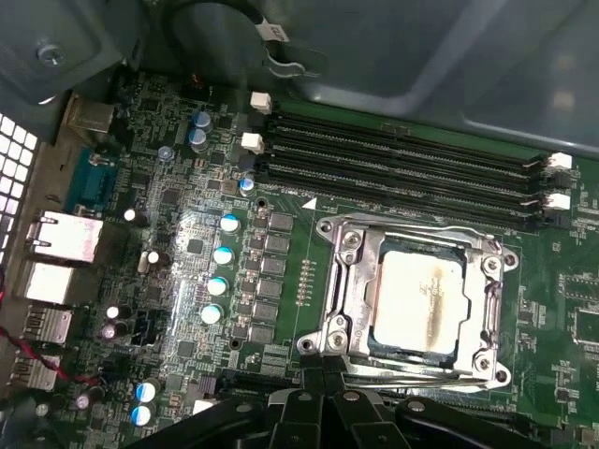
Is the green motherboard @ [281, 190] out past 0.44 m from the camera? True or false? False
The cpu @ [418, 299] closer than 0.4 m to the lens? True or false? True
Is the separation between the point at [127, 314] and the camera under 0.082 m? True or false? False
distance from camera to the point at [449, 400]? Approx. 0.172 m
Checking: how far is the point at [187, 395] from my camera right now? Approx. 0.164 m
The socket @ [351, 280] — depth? Approx. 0.173 m
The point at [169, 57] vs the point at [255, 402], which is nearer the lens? The point at [255, 402]
